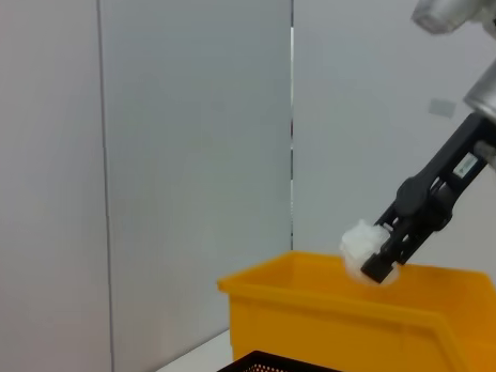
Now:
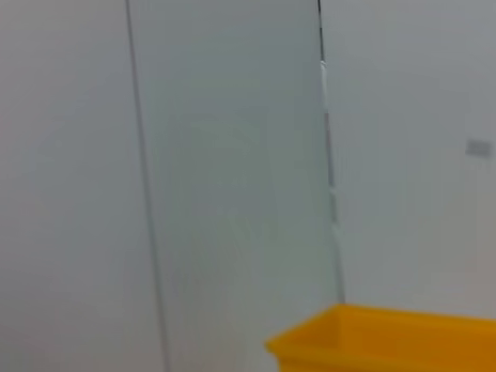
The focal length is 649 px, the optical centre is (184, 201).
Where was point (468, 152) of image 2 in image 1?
[431, 110]
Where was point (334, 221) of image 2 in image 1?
[289, 176]
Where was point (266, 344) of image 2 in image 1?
[217, 282]
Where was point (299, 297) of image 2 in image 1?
[250, 249]
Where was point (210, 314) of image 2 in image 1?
[158, 255]
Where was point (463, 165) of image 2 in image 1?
[424, 123]
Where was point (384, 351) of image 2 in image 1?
[336, 298]
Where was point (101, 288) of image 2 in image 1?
[43, 212]
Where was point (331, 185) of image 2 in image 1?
[290, 138]
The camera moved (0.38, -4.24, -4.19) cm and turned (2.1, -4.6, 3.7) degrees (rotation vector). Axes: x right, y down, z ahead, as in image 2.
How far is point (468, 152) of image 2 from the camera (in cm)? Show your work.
Same point in image 1: (431, 110)
Lens distortion: small
With the camera's turn undone = (431, 110) rotated by (-2.1, 4.6, -3.7) degrees = (485, 114)
Disparity in y = 114 - 152 = -38 px
Pixels from centre = 114 - 201 = -87 px
Depth = (focal length × move down - pixels from centre × move ahead) / disparity = (649 × (-4.24) - (-87) × (-4.19)) / (-38) = (-2751.76 - 364.53) / (-38) = -3116.29 / (-38) = 82.0 cm
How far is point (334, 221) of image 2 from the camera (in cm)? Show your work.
Same point in image 1: (289, 176)
Lens distortion: small
With the camera's turn undone = (289, 176) rotated by (-2.1, 4.6, -3.7) degrees = (342, 191)
Disparity in y = 191 - 221 = -30 px
Pixels from centre = 191 - 201 = -10 px
Depth = (focal length × move down - pixels from centre × move ahead) / disparity = (649 × (-4.24) - (-10) × (-4.19)) / (-30) = (-2751.76 - 41.9) / (-30) = -2793.66 / (-30) = 93.1 cm
